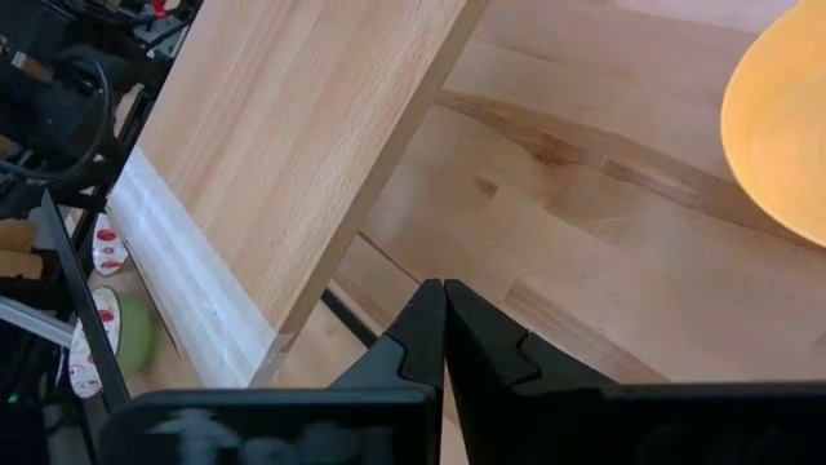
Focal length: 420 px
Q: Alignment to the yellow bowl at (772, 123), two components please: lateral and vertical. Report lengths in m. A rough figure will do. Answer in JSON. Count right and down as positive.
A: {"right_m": 0.16, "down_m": -0.04}
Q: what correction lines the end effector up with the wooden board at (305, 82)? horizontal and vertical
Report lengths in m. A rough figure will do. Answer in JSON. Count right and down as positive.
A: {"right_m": -0.06, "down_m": -0.05}
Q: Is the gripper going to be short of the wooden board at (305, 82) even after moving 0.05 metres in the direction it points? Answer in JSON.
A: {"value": true}
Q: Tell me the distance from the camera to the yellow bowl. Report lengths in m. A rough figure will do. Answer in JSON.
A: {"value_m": 0.20}
